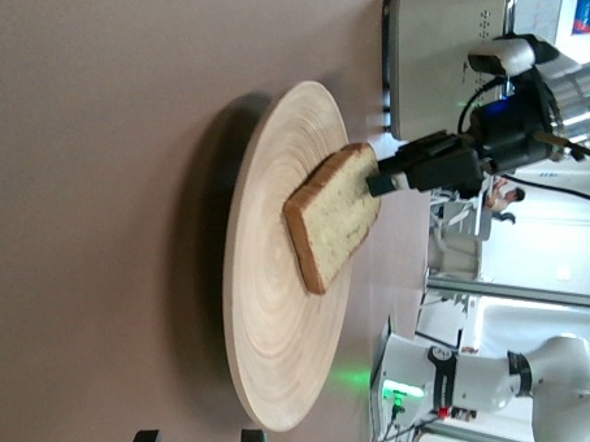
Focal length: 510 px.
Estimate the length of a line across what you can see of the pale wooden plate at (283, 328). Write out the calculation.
Real span: about 28.9 cm
Opposite edges: (287, 92), (287, 429)
Span in the image = 429 - 92 = 337 px
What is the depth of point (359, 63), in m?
0.692
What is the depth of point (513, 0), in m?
0.693
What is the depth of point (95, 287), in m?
0.275
